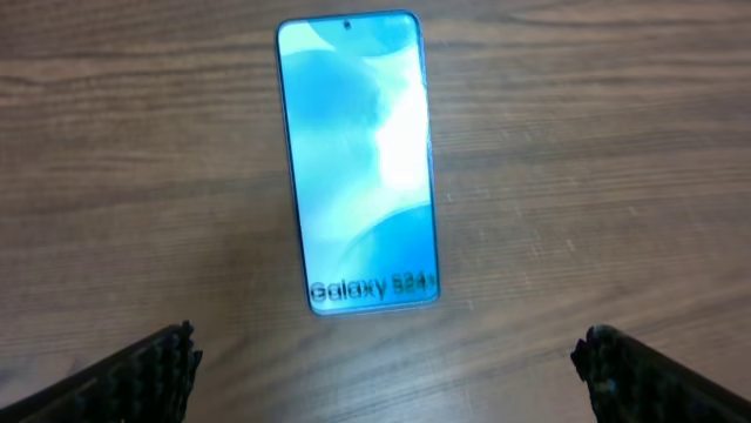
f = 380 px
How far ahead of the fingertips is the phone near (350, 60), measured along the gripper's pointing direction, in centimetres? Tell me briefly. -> Estimated 14.0 centimetres.
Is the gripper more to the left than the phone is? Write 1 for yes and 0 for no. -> 0
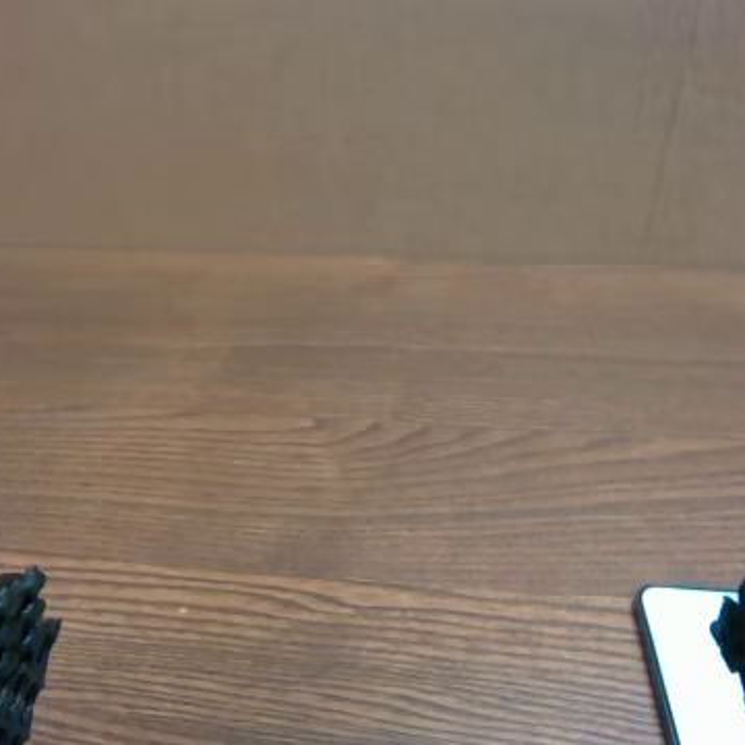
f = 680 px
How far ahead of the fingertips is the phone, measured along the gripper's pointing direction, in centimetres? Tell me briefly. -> Estimated 10.9 centimetres.
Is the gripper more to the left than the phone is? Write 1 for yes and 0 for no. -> 1
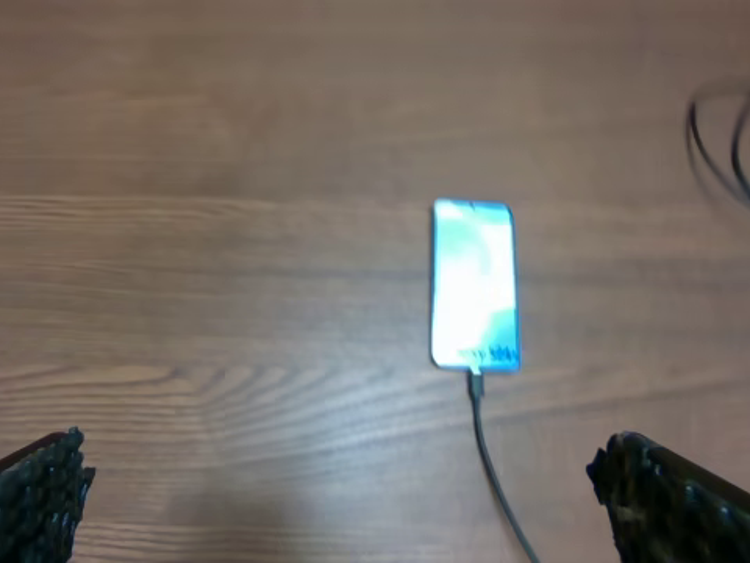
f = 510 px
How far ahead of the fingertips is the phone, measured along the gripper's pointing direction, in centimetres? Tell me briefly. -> Estimated 32.1 centimetres.
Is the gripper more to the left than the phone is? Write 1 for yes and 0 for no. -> 1
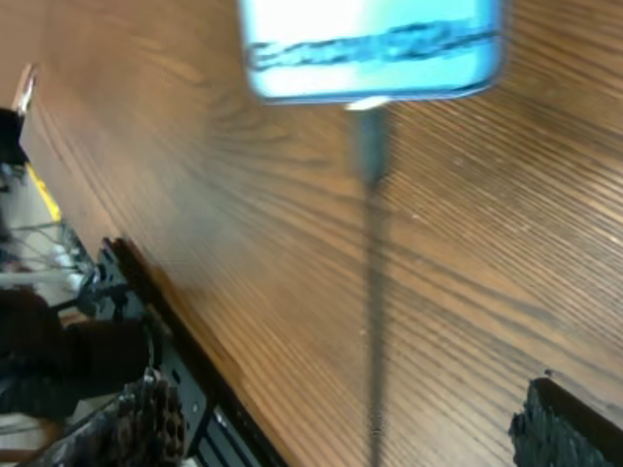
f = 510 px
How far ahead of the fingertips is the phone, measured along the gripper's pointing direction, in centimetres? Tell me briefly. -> Estimated 6.7 centimetres.
